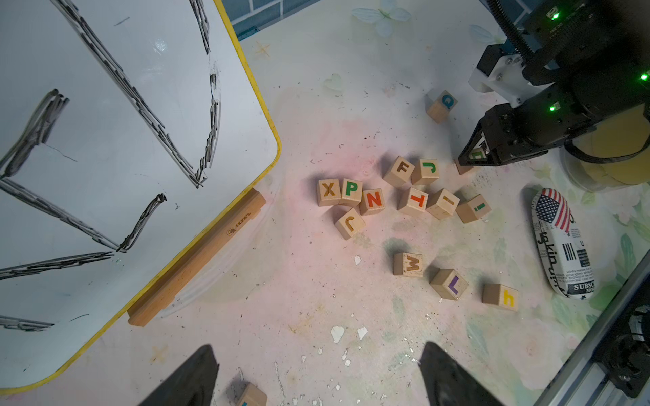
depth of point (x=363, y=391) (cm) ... 30.3
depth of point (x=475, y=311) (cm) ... 34.3
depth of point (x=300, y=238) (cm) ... 33.5
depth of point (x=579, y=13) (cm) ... 18.1
